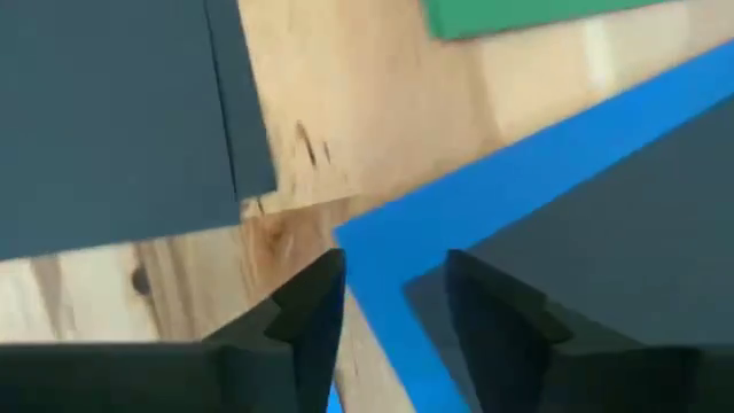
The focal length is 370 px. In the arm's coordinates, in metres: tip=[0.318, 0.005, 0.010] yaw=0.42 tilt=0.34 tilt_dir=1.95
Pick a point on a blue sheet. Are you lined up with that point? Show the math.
Blue sheet: pixel (396, 241)
Going straight down, the gripper lands at: (398, 261)
Gap right in the picture ≈ -0.001 m
Gap up in the picture ≈ 0.007 m
Picture right, in the arm's axes = (cos(yaw), sin(yaw)) = (cos(0.42), sin(0.42)) = (0.913, 0.408)
Picture up, in the arm's axes = (-sin(yaw), cos(yaw)) = (-0.408, 0.913)
Move = gap right × picture right + gap up × picture up = -0.001 × (0.913, 0.408) + 0.007 × (-0.408, 0.913) = (-0.004, 0.006) m
New position = tip + move = (0.318, 0.005) + (-0.004, 0.006) = (0.314, 0.011) m
Distance to move = √((-0.004)² + 0.006²) = 0.007 m
Lined up (within 0.02 m)? 0.007 < 0.02, so yes
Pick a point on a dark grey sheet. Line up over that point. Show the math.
Dark grey sheet: pixel (623, 250)
Going straight down, the gripper lands at: (398, 261)
Gap right in the picture ≈ 0.082 m
Gap up in the picture ≈ 0.004 m
Picture right, in the arm's axes = (cos(yaw), sin(yaw)) = (cos(0.42), sin(0.42)) = (0.913, 0.408)
Picture up, in the arm's axes = (-sin(yaw), cos(yaw)) = (-0.408, 0.913)
Move = gap right × picture right + gap up × picture up = 0.082 × (0.913, 0.408) + 0.004 × (-0.408, 0.913) = (0.073, 0.037) m
New position = tip + move = (0.318, 0.005) + (0.073, 0.037) = (0.391, 0.042) m
Distance to move = √(0.073² + 0.037²) = 0.082 m
Lined up to begin with (within 0.02 m)? 0.082 ≥ 0.02, so no
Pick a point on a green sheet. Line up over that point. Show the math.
Green sheet: pixel (460, 17)
Going straight down, the gripper lands at: (398, 261)
Gap right in the picture ≈ 0.022 m
Gap up in the picture ≈ 0.086 m
Picture right, in the arm's axes = (cos(yaw), sin(yaw)) = (cos(0.42), sin(0.42)) = (0.913, 0.408)
Picture up, in the arm's axes = (-sin(yaw), cos(yaw)) = (-0.408, 0.913)
Move = gap right × picture right + gap up × picture up = 0.022 × (0.913, 0.408) + 0.086 × (-0.408, 0.913) = (-0.015, 0.087) m
New position = tip + move = (0.318, 0.005) + (-0.015, 0.087) = (0.303, 0.092) m
Distance to move = √((-0.015)² + 0.087²) = 0.088 m
Lined up to begin with (within 0.02 m)? 0.088 ≥ 0.02, so no
